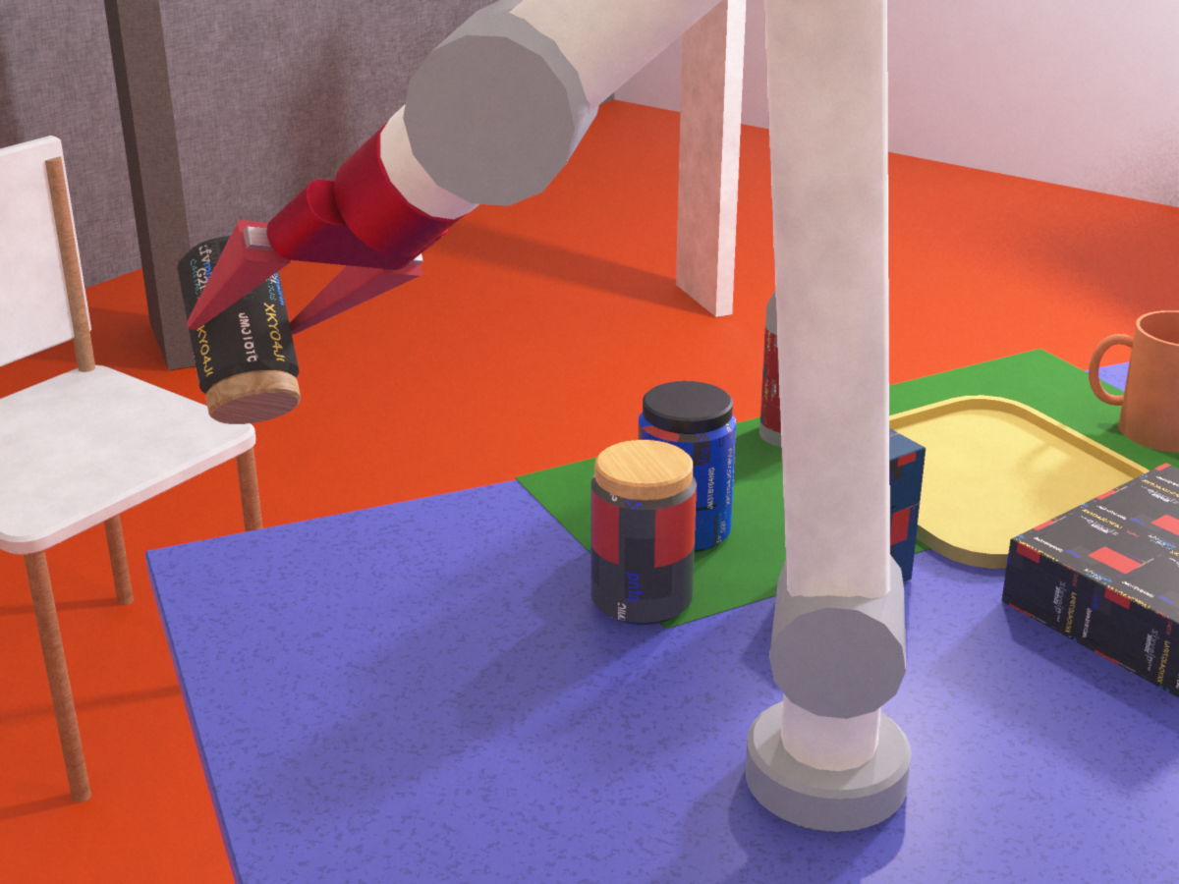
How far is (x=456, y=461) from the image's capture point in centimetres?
325.4

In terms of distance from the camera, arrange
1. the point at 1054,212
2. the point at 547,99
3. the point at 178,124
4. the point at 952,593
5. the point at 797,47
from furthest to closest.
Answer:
1. the point at 1054,212
2. the point at 178,124
3. the point at 952,593
4. the point at 797,47
5. the point at 547,99

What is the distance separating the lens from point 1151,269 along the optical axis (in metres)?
4.25

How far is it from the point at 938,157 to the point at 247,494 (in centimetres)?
338.2

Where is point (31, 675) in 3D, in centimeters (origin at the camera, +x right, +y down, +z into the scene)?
(-93.2, 39.0, 257.8)

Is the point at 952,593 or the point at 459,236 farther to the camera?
the point at 459,236

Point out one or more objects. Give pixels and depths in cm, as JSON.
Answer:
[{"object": "jar", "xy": [241, 345], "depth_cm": 94.0}]

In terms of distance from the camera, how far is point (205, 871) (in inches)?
85.16

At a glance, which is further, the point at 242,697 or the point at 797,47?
the point at 242,697

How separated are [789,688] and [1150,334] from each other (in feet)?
2.44

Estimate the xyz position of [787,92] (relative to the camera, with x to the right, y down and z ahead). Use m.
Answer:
(0.106, -0.187, 0.824)

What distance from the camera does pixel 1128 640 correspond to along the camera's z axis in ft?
3.81

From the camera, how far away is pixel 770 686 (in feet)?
3.79

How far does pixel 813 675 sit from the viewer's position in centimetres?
96.6

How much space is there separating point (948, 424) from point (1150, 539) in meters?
0.33

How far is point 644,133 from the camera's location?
545.1 centimetres

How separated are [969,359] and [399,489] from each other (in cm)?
145.4

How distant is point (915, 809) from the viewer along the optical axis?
1032mm
